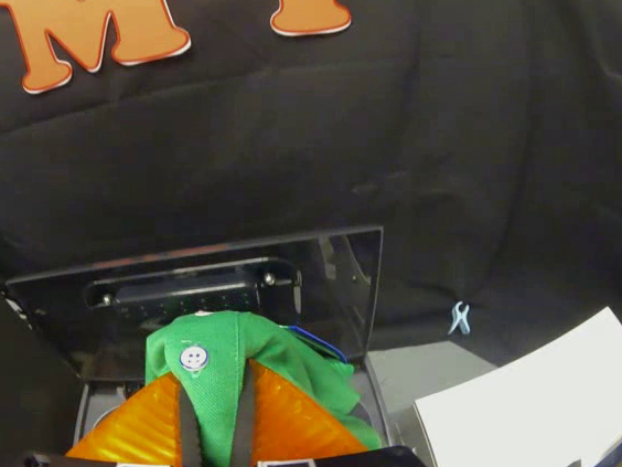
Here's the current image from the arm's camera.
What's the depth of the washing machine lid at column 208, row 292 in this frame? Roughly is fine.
32 cm

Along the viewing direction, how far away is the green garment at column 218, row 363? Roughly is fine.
12 cm

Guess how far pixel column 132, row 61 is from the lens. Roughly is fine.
59 cm

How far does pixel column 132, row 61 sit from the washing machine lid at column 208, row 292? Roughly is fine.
60 cm

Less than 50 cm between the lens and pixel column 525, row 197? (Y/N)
N

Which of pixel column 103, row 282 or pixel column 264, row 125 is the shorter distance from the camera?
Pixel column 103, row 282

